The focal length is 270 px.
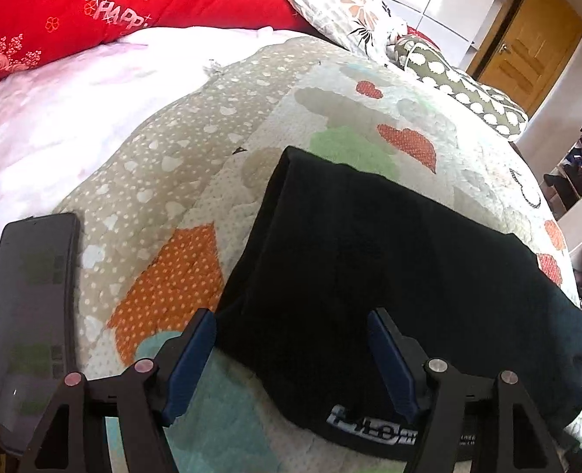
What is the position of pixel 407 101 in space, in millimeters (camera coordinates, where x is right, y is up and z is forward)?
(196, 228, 380)

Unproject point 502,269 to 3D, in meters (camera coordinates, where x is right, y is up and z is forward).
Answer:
(0.196, -0.030, 0.190)

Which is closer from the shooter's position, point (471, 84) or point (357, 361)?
point (357, 361)

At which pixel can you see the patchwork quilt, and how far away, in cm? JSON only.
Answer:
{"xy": [200, 200], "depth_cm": 18.2}

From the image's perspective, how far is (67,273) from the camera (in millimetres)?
120

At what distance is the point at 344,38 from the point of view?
1.557ft

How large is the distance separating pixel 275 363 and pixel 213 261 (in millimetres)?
72

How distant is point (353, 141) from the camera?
10.81 inches

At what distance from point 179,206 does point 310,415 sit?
0.15m

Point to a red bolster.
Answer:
(87,14)

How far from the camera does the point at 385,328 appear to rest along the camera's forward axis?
0.315ft

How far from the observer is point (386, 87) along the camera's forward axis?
385 millimetres

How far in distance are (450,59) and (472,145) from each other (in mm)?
1849

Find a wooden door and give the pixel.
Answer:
[526, 53]

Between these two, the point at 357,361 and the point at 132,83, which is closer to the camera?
the point at 357,361

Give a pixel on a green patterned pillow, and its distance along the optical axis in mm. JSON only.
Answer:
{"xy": [457, 83], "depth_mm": 492}

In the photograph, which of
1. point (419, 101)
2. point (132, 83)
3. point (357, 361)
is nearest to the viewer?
point (357, 361)

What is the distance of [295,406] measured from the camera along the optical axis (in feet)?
0.38

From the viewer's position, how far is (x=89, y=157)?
0.18m

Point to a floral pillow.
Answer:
[335,5]

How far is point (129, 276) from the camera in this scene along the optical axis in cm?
13.8

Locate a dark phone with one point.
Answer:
[31, 305]

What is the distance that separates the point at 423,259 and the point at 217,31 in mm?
524
